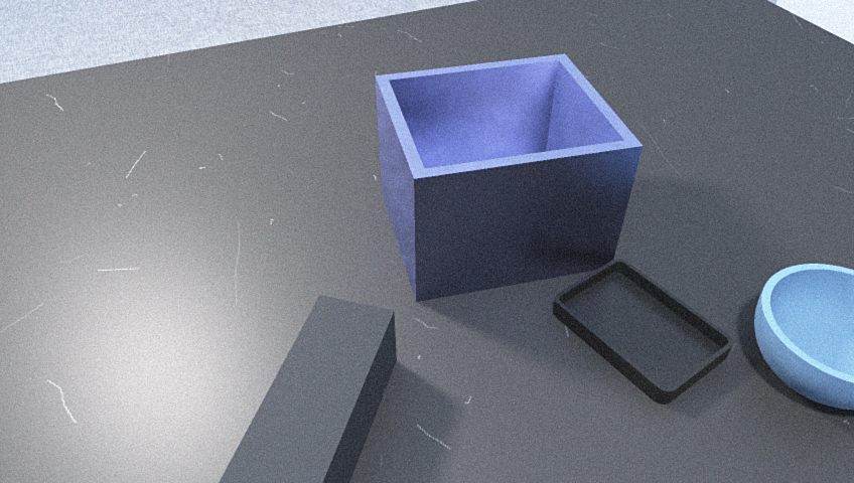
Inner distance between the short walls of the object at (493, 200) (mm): 125 millimeters
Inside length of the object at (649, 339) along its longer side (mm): 88 millimeters
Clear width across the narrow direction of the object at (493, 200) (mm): 107 millimeters
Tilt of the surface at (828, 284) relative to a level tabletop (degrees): 84 deg
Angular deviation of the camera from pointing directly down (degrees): 48 deg
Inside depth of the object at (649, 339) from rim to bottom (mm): 10 millimeters
